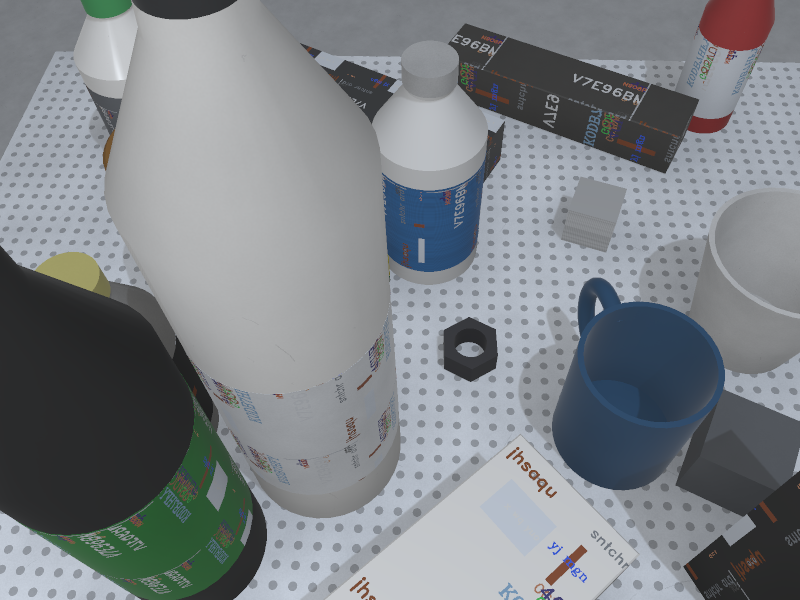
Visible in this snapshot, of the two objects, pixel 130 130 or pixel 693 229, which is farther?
pixel 693 229

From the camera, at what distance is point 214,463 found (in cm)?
29.6

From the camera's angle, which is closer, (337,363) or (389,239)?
(337,363)

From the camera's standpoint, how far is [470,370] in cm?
43.2

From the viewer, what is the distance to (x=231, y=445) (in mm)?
425

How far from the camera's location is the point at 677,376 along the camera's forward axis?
39.5 cm

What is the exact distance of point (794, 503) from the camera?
272mm

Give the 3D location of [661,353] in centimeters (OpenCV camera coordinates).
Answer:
(14.4, 2.9, 39.6)

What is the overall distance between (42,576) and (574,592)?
0.279 meters

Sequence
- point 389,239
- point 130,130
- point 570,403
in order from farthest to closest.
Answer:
1. point 389,239
2. point 570,403
3. point 130,130

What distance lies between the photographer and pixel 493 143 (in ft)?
1.683

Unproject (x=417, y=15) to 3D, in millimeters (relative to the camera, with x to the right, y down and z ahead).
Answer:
(49, -791, 2003)

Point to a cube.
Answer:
(593, 214)

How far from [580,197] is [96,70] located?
12.72 inches

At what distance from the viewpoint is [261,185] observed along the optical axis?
7.73 inches

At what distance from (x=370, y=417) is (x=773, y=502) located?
6.59 inches

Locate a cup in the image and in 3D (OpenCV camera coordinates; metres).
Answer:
[763, 270], at (0.229, -0.019, 0.454)

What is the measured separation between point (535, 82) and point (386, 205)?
0.183 metres

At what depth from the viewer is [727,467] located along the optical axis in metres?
0.365
